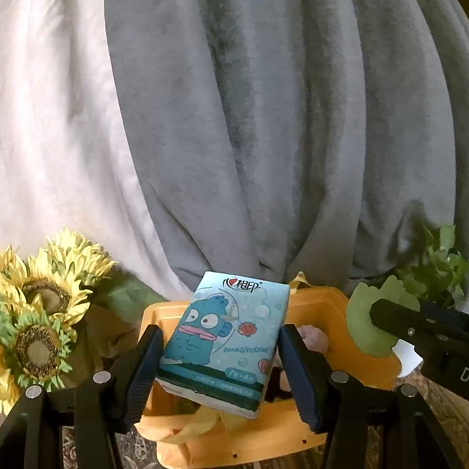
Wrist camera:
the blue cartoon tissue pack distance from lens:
111 mm
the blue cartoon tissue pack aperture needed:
49 mm
